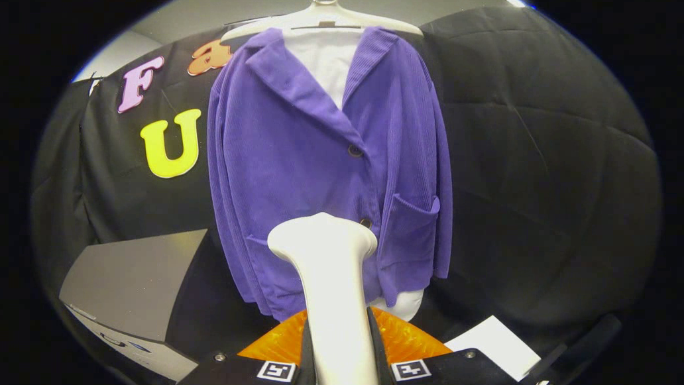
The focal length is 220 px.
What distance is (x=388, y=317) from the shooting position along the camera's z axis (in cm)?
10.9

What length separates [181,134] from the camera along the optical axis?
71.2cm

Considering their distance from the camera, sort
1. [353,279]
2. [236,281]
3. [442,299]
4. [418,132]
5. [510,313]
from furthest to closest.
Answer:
[442,299] > [510,313] > [236,281] > [418,132] > [353,279]

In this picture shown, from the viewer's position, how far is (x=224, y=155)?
27.9 cm

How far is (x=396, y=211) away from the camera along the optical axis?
317mm

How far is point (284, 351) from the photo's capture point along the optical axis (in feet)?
0.238

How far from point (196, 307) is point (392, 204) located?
34.9 cm

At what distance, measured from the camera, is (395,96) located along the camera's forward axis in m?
0.292

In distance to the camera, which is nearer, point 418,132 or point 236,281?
point 418,132

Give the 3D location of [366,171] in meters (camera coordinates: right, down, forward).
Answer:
(0.034, -0.035, 0.310)

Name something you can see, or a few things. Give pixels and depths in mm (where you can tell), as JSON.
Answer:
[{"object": "garment steamer", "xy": [327, 281], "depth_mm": 123}, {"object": "purple jacket", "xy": [324, 169], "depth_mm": 307}, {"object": "white hanger", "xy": [321, 13]}]

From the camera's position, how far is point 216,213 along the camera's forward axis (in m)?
0.326

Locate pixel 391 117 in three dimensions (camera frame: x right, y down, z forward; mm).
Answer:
(72, -129, 299)

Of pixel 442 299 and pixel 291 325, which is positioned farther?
pixel 442 299

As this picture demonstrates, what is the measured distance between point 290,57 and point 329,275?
32.7 centimetres

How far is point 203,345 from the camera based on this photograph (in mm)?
179

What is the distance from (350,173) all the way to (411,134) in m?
0.118

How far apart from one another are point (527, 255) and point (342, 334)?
0.693 m
